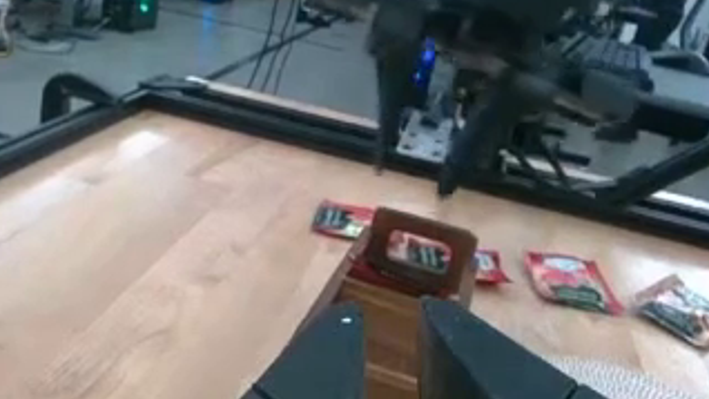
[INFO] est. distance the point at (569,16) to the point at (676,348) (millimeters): 289
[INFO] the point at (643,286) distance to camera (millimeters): 608
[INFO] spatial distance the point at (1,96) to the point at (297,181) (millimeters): 2914
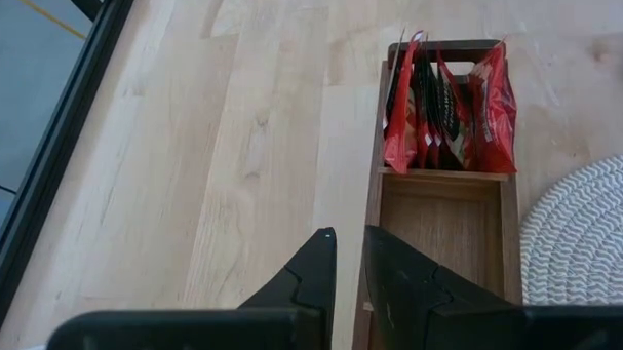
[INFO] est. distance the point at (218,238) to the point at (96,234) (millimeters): 114
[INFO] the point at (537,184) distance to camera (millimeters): 218
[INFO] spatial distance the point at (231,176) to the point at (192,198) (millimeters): 37
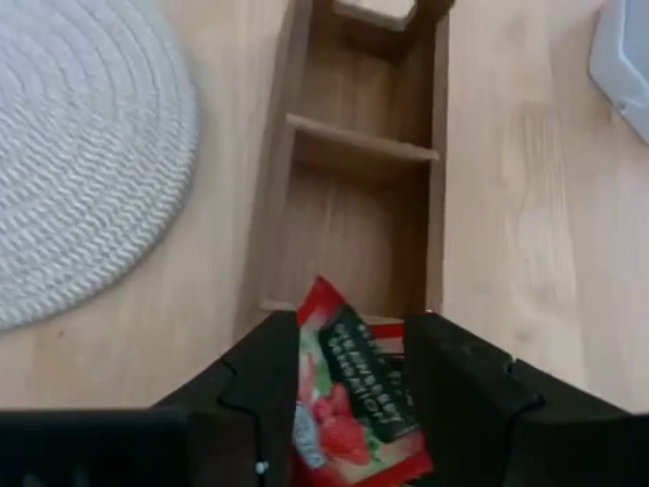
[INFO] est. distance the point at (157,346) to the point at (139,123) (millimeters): 103
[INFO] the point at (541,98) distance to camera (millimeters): 291
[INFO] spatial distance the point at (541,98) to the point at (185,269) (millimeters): 250
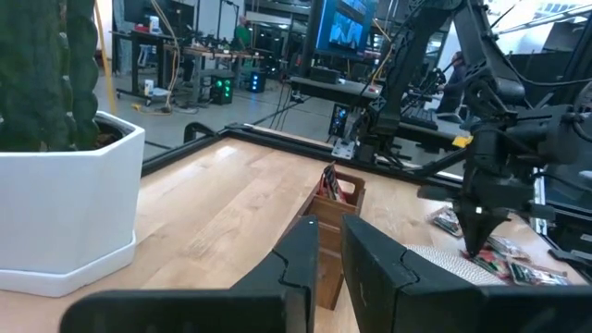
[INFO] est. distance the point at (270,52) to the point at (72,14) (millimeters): 4321
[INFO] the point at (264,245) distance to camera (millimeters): 394
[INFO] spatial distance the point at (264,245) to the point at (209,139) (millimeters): 392
